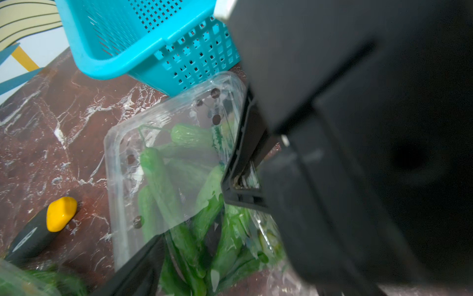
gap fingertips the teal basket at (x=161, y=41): 129 mm
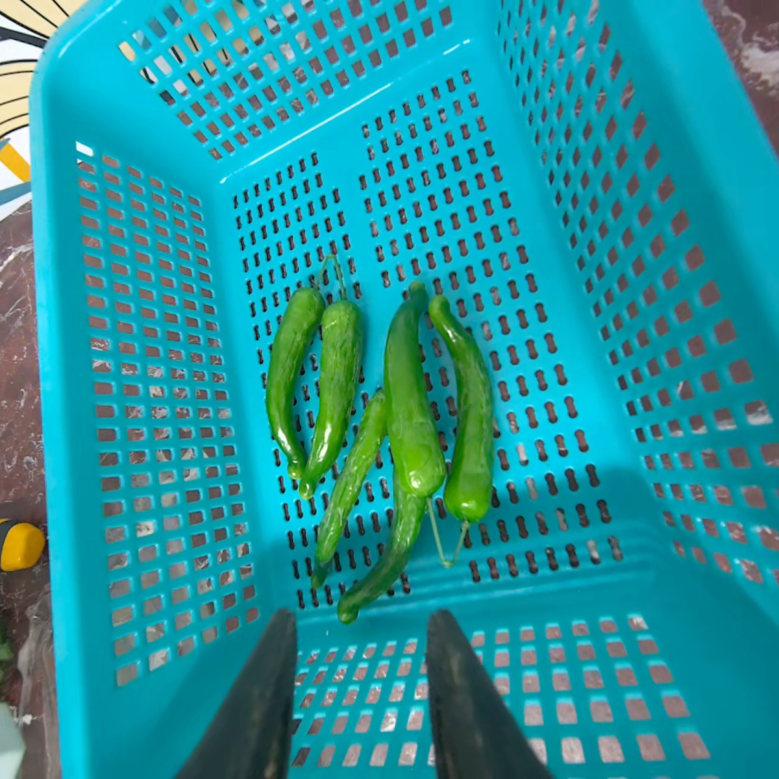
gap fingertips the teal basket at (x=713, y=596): 133 mm
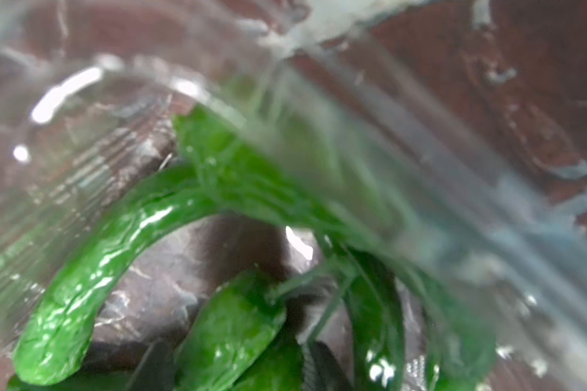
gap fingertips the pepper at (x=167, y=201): 41 mm
